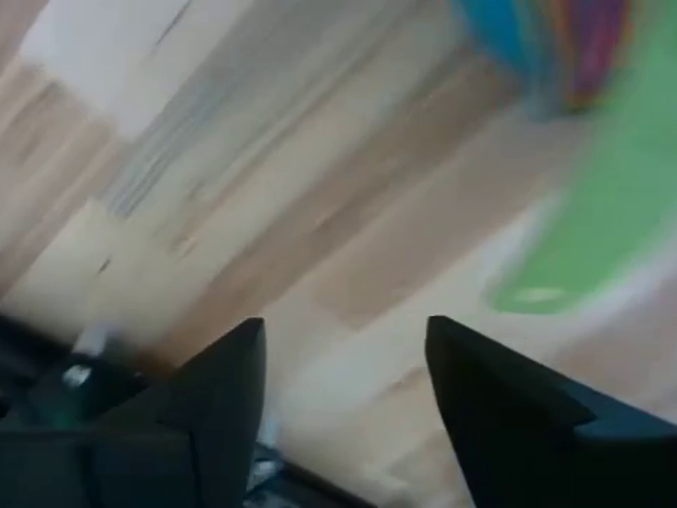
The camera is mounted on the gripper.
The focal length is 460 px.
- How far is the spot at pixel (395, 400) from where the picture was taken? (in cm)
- 27.2 centimetres
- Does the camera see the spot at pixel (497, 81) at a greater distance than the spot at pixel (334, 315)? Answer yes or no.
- no
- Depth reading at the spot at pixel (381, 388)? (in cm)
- 26.5 centimetres
